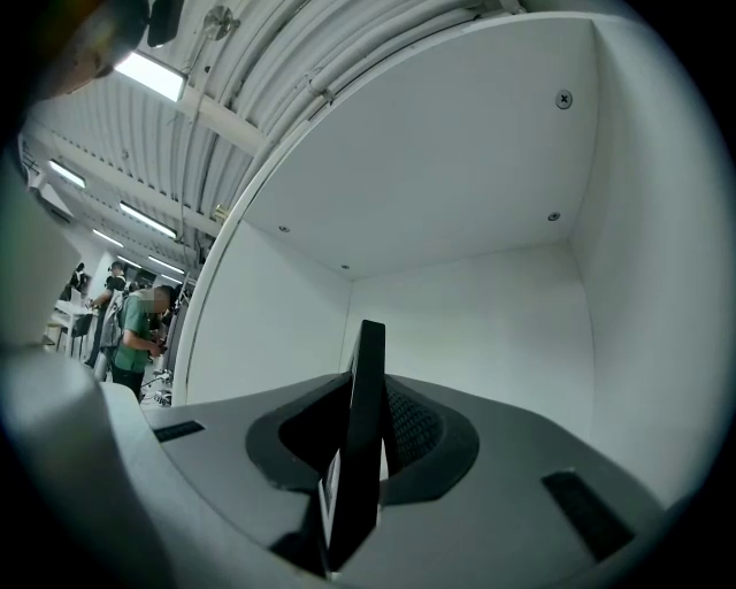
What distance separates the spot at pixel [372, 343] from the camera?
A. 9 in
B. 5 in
B. 5 in

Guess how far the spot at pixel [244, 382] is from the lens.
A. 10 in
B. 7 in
B. 7 in

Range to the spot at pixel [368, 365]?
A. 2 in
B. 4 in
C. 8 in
B. 4 in

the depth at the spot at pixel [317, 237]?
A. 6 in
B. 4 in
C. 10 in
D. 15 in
C. 10 in

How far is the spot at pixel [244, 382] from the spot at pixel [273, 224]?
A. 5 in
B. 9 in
B. 9 in

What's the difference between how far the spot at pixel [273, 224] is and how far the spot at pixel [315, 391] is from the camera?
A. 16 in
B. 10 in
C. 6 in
C. 6 in

